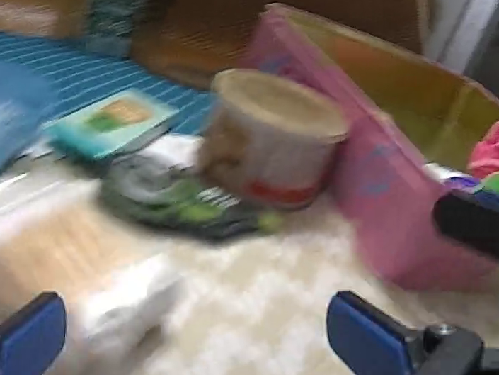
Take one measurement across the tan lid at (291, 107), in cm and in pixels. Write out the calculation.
Physical size ≈ 8.4 cm
Endpoints: (213, 79), (347, 127)
Size in pixels = √((347 − 213)² + (127 − 79)²) = 142 px
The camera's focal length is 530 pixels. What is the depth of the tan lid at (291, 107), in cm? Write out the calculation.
Depth = focal length × physical size / size in pixels = 530 × 8.4 / 142 = 31.4 cm
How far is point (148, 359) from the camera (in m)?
0.18
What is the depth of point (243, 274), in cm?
24.5
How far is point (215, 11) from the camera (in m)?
0.53
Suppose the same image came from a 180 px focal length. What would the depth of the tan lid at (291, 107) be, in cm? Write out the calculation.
Depth = focal length × physical size / size in pixels = 180 × 8.4 / 142 = 10.6 cm
